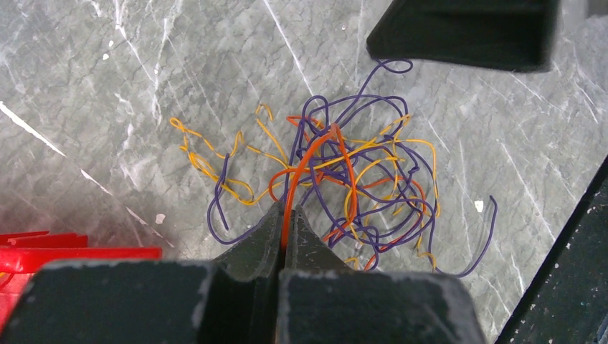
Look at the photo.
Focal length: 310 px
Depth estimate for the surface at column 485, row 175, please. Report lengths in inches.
10.0 inches
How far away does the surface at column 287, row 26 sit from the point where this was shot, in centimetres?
24.2 centimetres
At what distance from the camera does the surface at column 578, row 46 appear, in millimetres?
286 millimetres
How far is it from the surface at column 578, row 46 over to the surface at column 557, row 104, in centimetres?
6.5 centimetres
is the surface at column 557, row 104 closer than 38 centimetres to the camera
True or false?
True
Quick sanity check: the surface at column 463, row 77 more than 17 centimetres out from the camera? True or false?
True
